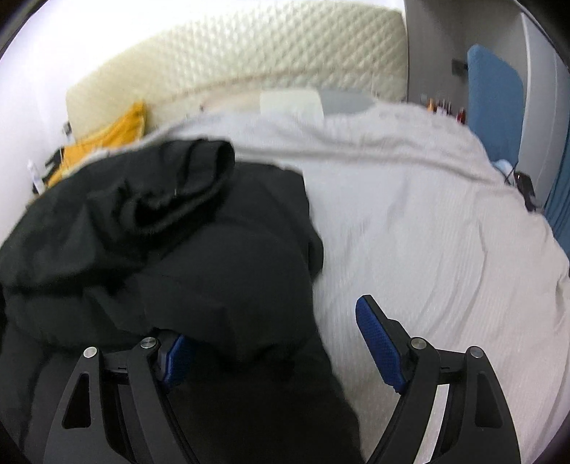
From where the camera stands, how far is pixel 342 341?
0.149 m

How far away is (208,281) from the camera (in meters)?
0.094

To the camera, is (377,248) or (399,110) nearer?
(377,248)

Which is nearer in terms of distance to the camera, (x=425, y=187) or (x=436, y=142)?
(x=425, y=187)

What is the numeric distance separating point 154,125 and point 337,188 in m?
0.906

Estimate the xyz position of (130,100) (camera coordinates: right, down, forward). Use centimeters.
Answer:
(-68.4, -59.0, 68.0)

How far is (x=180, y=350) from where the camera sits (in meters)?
0.071

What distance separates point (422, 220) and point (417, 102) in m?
0.898

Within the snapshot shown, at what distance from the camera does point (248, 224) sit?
0.412 feet

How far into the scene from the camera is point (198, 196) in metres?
0.126

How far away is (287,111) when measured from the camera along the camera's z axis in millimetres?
508

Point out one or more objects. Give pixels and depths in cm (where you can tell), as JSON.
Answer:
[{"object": "blue chair", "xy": [493, 104]}, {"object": "garment", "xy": [167, 250], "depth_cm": 11.0}]

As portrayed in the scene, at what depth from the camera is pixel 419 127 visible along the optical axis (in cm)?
38.9

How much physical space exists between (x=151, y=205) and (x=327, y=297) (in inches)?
5.87

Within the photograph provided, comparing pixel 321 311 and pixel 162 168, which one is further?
pixel 321 311

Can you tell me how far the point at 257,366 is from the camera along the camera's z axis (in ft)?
0.339

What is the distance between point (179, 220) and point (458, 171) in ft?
1.405

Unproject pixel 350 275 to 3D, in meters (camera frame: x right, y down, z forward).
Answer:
(0.058, 0.039, 0.191)
